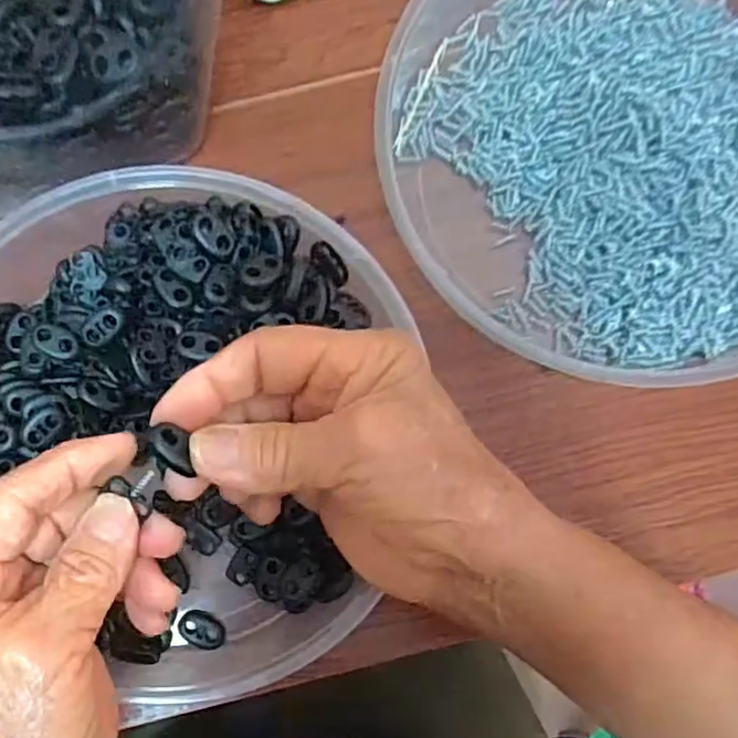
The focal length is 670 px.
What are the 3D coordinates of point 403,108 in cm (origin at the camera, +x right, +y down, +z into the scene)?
(1.0, -12.2, 37.7)

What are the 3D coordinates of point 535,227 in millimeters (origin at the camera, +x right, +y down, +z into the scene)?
(74, -62, 372)

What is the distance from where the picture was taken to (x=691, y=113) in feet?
1.212

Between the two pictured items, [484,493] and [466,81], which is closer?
[484,493]

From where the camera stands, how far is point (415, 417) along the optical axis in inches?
8.22

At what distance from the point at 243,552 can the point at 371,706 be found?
225 mm

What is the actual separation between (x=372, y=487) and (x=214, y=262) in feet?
0.458

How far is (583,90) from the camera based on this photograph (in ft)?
1.231

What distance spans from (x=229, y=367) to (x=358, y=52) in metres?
0.234

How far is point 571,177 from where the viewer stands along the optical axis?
0.372m

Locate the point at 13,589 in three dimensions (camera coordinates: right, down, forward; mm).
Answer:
(-107, 66, 177)

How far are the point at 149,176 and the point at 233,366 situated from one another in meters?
0.126

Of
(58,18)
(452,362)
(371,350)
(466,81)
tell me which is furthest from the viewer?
(466,81)

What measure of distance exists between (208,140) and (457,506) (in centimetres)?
24.6

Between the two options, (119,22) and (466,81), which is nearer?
(119,22)

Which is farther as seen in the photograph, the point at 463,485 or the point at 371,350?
the point at 371,350

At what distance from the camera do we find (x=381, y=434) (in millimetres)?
199

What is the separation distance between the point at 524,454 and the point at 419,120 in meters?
0.174

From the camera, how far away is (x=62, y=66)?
0.266 metres

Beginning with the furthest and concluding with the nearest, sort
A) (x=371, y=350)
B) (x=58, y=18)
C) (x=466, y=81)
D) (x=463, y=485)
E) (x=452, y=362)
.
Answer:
(x=466, y=81), (x=452, y=362), (x=58, y=18), (x=371, y=350), (x=463, y=485)

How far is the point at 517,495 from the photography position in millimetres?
212

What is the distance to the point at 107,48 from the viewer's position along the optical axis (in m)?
0.272

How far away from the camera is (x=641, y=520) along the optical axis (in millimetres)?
341
